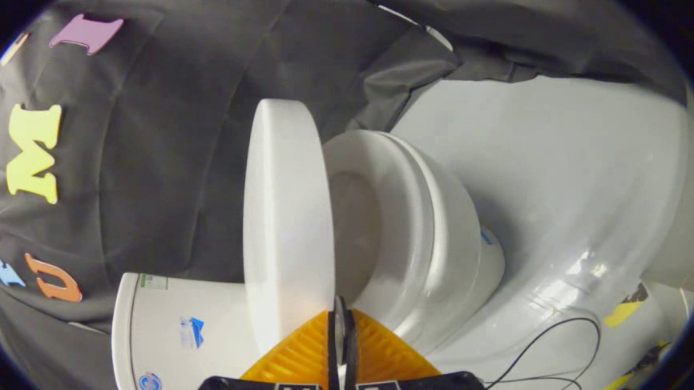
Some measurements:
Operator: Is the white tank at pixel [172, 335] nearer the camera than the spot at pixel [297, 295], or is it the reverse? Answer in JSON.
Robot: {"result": "spot at pixel [297, 295]"}
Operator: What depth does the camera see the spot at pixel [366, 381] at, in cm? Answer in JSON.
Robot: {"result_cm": 6.9}
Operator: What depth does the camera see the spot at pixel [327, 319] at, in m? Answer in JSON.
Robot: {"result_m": 0.120}
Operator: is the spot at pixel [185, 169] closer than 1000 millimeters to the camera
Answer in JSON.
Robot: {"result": true}
